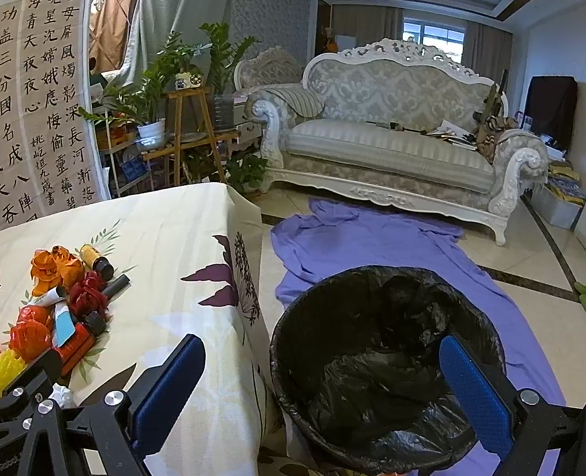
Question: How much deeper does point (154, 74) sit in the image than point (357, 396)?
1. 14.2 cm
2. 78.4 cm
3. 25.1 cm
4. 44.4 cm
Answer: 2

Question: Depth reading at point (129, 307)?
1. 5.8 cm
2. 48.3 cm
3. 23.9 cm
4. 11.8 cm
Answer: 3

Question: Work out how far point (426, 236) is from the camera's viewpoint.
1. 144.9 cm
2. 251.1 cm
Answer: 1

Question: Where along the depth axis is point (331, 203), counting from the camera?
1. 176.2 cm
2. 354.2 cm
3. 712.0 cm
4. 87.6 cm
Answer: 1

